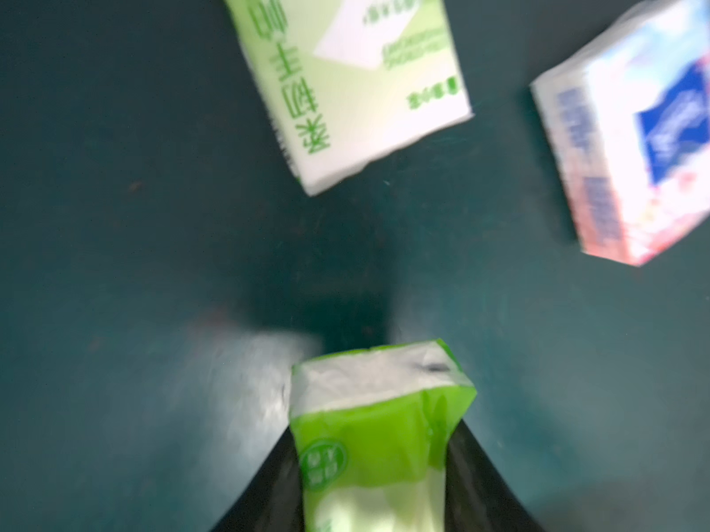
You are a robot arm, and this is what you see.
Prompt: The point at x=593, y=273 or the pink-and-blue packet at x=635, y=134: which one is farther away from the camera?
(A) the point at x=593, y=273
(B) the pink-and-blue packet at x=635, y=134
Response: A

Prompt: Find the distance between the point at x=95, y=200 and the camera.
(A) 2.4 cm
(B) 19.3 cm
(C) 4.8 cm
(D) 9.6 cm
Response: D

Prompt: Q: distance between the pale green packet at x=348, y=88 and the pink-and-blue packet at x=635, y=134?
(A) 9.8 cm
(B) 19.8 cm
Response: A

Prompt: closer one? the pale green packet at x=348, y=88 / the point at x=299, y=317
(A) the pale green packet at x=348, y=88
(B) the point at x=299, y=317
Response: A

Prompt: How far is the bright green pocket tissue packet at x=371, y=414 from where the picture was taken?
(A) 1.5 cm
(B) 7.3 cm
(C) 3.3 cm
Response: B

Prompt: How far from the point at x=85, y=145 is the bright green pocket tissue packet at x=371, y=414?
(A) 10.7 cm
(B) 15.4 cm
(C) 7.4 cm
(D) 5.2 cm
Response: A

